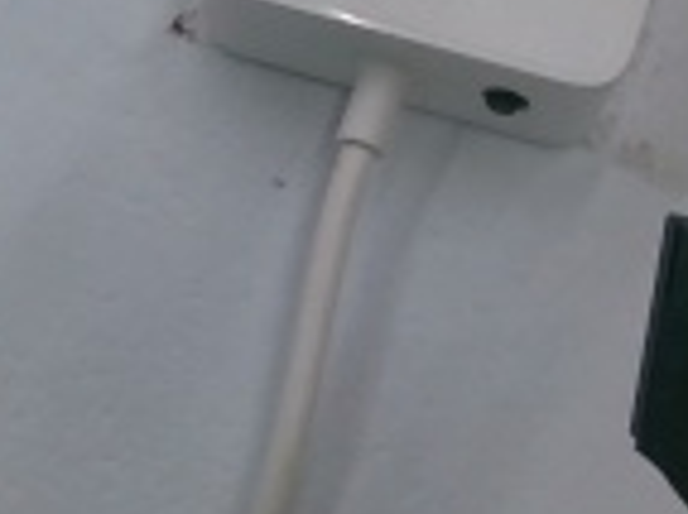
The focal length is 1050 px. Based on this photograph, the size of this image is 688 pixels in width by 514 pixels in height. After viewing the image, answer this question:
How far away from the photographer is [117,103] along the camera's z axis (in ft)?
0.737

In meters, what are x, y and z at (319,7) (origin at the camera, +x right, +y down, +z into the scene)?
(-0.005, -0.047, 0.199)

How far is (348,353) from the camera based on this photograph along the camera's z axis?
0.683 feet

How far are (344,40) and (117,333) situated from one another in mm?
74

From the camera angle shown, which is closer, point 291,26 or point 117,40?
point 291,26

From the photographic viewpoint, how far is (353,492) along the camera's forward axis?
20.0cm

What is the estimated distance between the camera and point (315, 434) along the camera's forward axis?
203 mm

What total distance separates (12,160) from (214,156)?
4.4 centimetres

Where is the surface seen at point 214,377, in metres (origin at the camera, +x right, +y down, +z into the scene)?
(-0.026, 0.024, 0.206)

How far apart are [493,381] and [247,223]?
5.8cm

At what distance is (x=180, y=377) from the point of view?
20.6 cm

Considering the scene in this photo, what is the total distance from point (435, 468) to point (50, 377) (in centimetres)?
7.8

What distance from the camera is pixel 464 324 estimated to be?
0.211 meters

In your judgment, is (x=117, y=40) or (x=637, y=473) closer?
(x=637, y=473)

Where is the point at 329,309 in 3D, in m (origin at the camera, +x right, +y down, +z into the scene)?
(-0.004, 0.010, 0.204)

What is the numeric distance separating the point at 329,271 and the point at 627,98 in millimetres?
73

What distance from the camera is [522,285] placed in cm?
21.3

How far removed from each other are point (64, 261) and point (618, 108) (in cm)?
11.9

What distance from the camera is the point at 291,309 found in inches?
8.30

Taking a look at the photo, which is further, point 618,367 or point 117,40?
point 117,40

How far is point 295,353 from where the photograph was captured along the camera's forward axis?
0.664 feet
